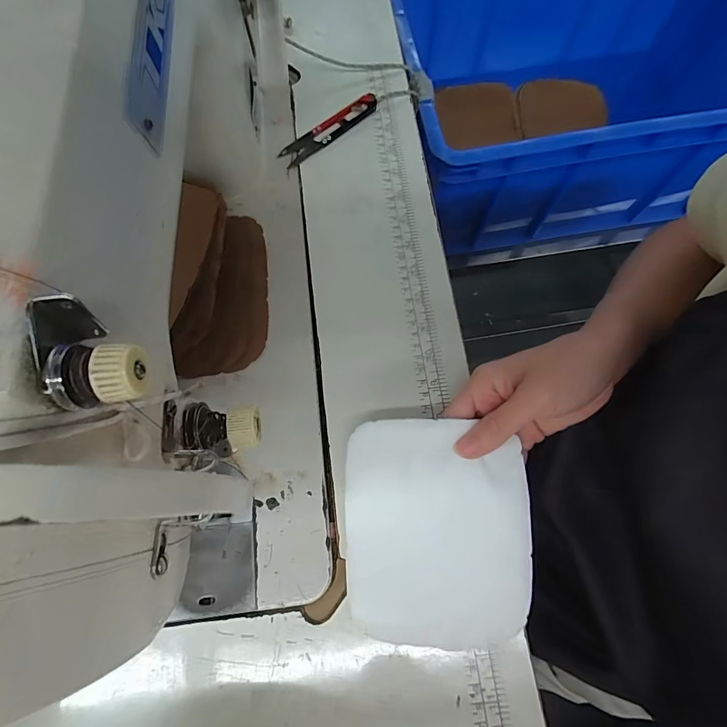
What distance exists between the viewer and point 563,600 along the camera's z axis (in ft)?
1.262

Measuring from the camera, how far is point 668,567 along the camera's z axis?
26.6 cm

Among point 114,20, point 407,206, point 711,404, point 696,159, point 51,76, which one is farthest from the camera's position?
point 696,159

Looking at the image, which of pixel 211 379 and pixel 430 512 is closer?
pixel 430 512

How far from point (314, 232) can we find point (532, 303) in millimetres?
970

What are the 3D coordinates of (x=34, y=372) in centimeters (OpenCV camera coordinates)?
(-7.7, 0.2, 9.8)

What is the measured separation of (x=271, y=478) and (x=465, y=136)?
0.500 metres

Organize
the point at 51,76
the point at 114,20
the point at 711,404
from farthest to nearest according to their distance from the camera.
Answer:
the point at 711,404
the point at 114,20
the point at 51,76

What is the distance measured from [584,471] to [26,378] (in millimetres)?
347

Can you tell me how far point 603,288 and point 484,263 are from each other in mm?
697

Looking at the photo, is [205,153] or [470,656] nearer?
[470,656]

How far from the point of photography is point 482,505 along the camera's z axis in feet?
0.851

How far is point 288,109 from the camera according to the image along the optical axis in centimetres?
39.6

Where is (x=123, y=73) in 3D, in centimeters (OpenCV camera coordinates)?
(-8.6, -10.4, 14.8)

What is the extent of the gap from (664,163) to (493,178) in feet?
0.775

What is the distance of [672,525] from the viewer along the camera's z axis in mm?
266

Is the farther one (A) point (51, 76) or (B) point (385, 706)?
(B) point (385, 706)

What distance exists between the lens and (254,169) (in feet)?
1.201

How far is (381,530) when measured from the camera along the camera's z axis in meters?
0.267

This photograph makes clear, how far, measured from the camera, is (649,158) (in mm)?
505

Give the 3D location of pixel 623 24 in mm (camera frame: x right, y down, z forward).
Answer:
(428, -558, 684)

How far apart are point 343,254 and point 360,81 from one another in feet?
0.651

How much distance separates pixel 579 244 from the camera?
65.2 centimetres
